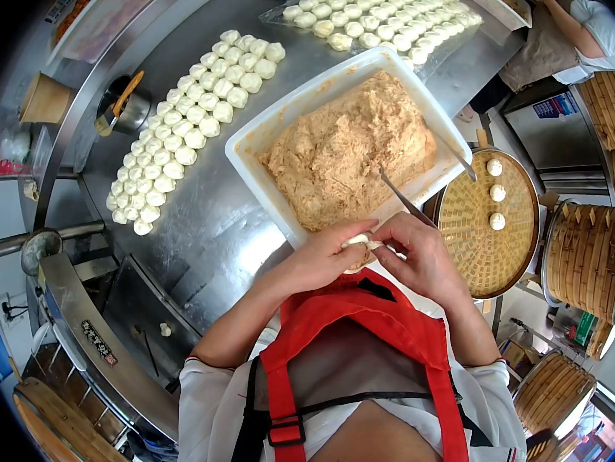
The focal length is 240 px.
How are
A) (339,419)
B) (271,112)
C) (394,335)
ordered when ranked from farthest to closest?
(271,112) → (394,335) → (339,419)

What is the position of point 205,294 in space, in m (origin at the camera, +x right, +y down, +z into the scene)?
(-0.248, 0.149, 0.515)

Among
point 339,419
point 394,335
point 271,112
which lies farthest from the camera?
point 271,112

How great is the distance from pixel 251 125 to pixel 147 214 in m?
0.344

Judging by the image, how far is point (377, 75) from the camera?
35.4cm

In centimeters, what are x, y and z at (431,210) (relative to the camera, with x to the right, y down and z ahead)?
(34.9, -5.9, 59.8)

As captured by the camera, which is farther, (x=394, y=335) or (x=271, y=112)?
(x=271, y=112)

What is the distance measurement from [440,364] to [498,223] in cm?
60.3

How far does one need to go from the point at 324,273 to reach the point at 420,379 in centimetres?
15.8

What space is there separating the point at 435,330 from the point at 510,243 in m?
0.679

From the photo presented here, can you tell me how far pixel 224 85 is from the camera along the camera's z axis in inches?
16.86

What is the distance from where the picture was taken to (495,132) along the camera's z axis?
111.5 cm

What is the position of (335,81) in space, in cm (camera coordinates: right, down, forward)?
(4.4, -26.5, 35.6)

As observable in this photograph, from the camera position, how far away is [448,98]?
0.423 m

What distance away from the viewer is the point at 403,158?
373mm

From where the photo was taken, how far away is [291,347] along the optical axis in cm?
24.5

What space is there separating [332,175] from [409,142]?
146mm

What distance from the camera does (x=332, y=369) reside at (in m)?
0.217

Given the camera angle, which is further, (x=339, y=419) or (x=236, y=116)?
(x=236, y=116)

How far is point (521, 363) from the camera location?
2.995 ft

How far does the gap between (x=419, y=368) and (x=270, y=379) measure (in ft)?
0.532

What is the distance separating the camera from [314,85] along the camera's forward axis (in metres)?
0.343

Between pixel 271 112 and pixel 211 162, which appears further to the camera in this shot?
pixel 211 162
